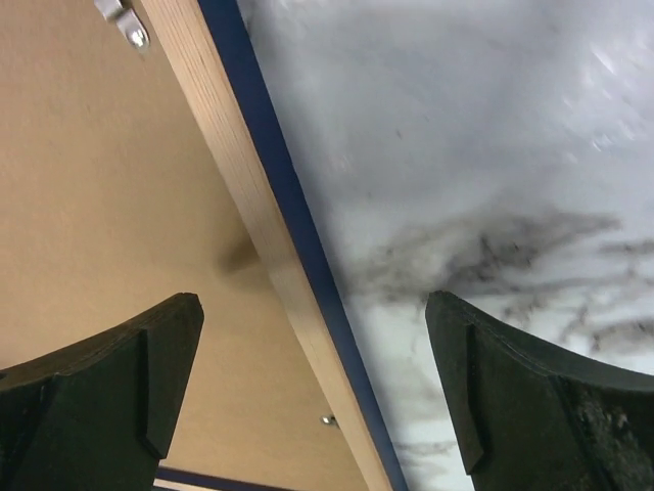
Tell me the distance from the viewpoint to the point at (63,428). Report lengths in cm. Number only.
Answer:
7
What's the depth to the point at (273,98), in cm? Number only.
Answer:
12
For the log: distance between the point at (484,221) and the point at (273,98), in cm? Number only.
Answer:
8
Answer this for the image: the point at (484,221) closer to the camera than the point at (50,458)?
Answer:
no
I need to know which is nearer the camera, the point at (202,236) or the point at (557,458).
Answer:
point at (557,458)
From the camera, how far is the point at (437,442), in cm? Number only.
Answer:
22
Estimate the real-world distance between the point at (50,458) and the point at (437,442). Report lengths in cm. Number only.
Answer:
20
